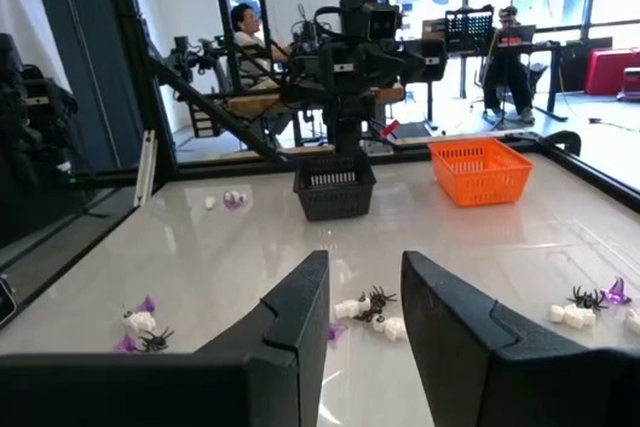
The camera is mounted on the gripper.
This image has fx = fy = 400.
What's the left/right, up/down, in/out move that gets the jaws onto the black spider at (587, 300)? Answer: To get to the black spider at (587, 300): 215 mm to the right, 145 mm down and 205 mm forward.
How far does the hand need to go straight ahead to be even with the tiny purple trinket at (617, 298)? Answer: Still 205 mm.
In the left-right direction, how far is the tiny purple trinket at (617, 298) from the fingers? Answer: Maybe 241 mm to the right.
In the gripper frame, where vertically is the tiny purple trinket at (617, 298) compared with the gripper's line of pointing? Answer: I'd say 143 mm down.
